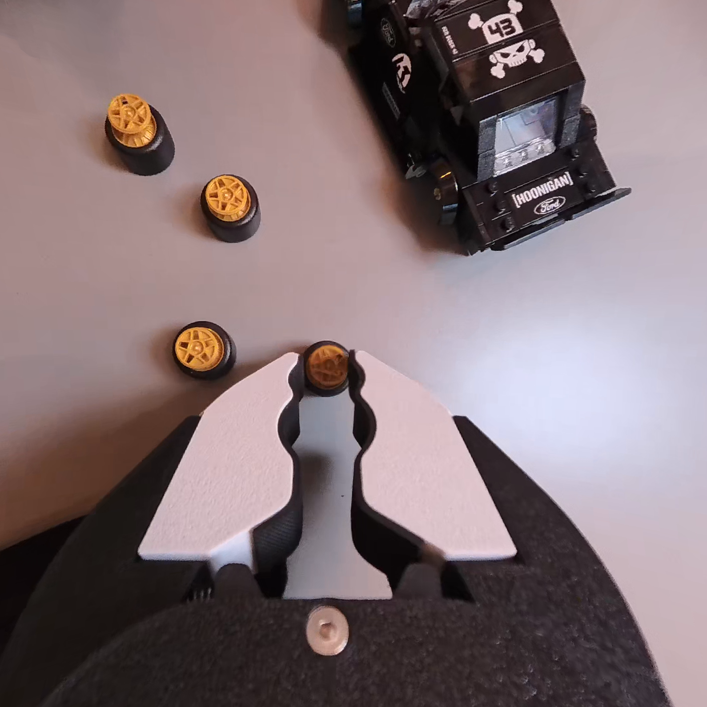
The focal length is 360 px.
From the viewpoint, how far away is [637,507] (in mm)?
180

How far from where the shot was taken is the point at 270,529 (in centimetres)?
6.5

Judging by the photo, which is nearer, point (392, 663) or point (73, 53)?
point (392, 663)

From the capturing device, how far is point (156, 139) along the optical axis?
0.478 feet

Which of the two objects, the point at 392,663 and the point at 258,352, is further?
the point at 258,352

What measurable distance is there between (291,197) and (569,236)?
138mm

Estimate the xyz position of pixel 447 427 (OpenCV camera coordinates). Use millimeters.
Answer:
(23, 20, 92)

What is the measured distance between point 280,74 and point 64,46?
0.308ft

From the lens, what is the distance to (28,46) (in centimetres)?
15.5

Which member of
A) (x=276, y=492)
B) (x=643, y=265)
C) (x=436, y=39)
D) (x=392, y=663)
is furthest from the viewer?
(x=643, y=265)

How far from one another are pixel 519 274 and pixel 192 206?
156 mm

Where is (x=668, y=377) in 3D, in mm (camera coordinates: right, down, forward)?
(155, 14, 191)

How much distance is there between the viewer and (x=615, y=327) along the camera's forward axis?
0.19m

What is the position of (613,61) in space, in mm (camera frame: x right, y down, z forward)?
(131, -147, 207)

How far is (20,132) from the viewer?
5.93 inches

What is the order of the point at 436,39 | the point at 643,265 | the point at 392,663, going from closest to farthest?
1. the point at 392,663
2. the point at 436,39
3. the point at 643,265

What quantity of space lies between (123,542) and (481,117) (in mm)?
171

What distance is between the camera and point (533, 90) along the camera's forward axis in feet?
0.49

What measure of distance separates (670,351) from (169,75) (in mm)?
273

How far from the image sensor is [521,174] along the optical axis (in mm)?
160

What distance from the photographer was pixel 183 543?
60 millimetres

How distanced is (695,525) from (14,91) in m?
0.37
